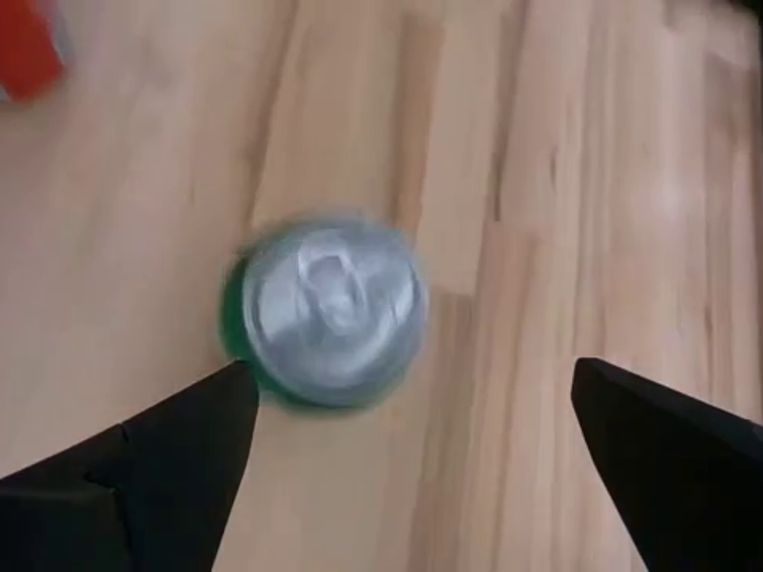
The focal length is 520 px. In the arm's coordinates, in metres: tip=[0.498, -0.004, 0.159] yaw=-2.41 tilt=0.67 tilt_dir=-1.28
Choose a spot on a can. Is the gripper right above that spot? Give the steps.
Can: pixel (325, 296)
Where the gripper would land: (363, 387)
Offset right in the image ≈ -0.013 m
Offset up in the image ≈ 0.025 m
Image right, in the arm's axes = (cos(yaw), sin(yaw)) = (cos(-2.41), sin(-2.41)) = (-0.744, -0.668)
Image up, in the arm's axes = (-sin(yaw), cos(yaw)) = (0.668, -0.744)
Move = offset right × image right + offset up × image up = -0.013 × (-0.744, -0.668) + 0.025 × (0.668, -0.744) = (0.026, -0.010) m
Goal = tip + move = (0.498, -0.004) + (0.026, -0.010) = (0.524, -0.014) m
Distance to move = √(0.026² + (-0.010)²) = 0.028 m
Lined up (within 0.02 m)? 0.028 ≥ 0.02, so no
